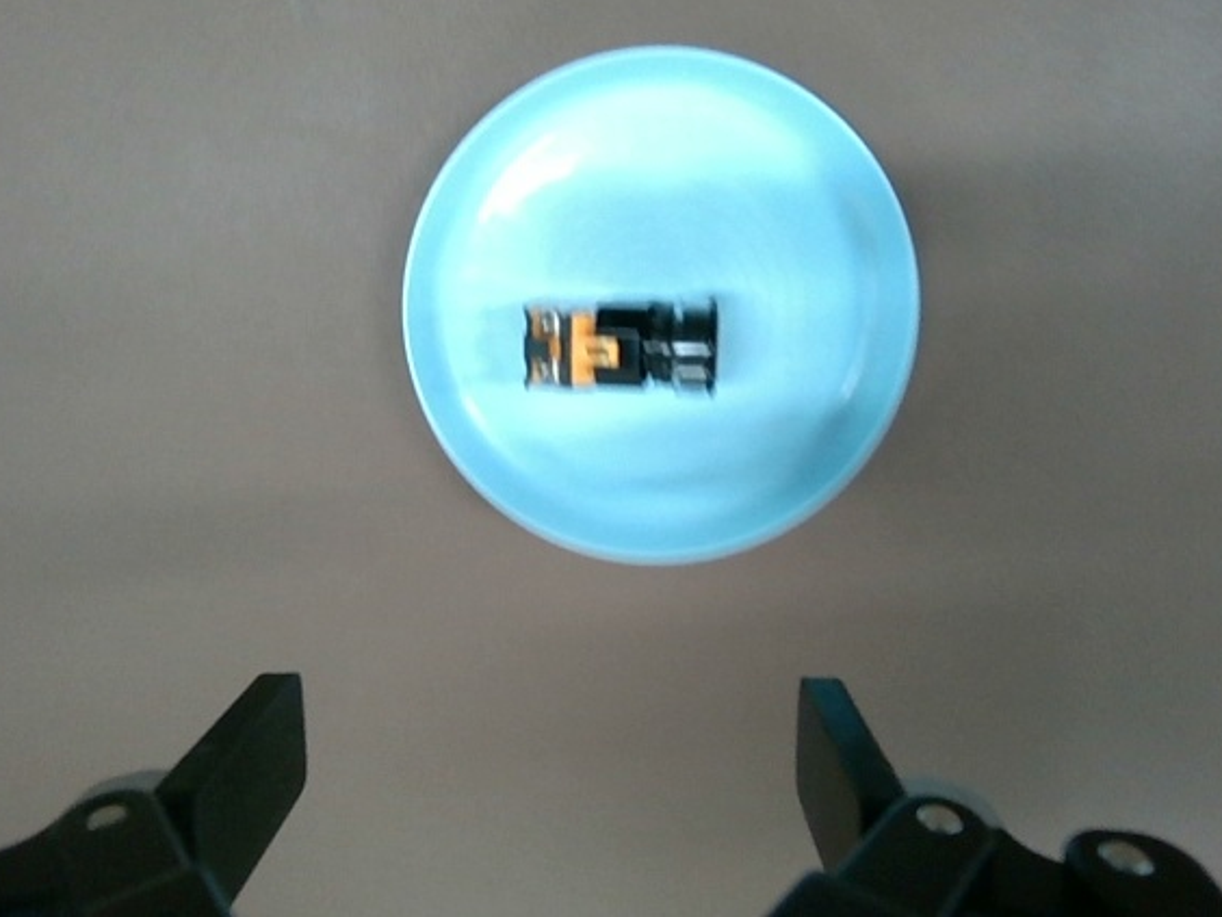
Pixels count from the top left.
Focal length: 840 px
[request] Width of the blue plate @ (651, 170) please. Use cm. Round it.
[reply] 19 centimeters
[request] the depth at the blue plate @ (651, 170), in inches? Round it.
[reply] 12 inches
